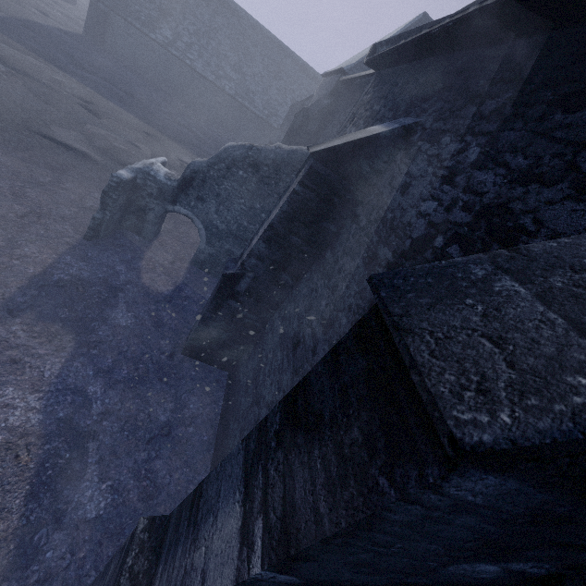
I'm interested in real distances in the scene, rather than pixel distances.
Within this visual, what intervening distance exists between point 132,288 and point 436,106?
6.85m

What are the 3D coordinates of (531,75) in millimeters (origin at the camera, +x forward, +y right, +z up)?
(2596, 2096, 1910)

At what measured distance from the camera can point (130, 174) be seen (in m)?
7.40

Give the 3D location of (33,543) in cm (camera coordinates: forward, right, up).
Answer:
(334, -293, -282)

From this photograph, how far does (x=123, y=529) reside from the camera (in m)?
3.84

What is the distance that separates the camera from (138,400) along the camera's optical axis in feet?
16.9

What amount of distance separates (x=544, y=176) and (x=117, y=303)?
7.12 meters

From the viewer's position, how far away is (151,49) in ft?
80.1

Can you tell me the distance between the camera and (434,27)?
3.98m

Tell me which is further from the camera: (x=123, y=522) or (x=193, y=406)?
(x=193, y=406)

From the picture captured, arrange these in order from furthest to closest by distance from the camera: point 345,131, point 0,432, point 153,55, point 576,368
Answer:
point 153,55, point 345,131, point 0,432, point 576,368

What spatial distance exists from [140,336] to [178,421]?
1.95 metres

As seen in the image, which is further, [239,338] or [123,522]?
[239,338]

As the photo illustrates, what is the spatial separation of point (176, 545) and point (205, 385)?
446 cm

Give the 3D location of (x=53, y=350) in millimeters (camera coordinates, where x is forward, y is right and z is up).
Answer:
(4952, -4018, -967)

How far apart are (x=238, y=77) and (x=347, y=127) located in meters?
25.3

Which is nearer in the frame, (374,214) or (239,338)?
(374,214)

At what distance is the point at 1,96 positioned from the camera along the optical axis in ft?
32.6

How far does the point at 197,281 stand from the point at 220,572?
785 centimetres

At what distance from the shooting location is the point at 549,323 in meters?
0.77

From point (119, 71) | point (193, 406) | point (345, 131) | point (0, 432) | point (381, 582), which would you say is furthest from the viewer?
point (119, 71)

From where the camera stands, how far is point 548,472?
0.61 m

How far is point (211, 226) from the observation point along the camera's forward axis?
8390 mm
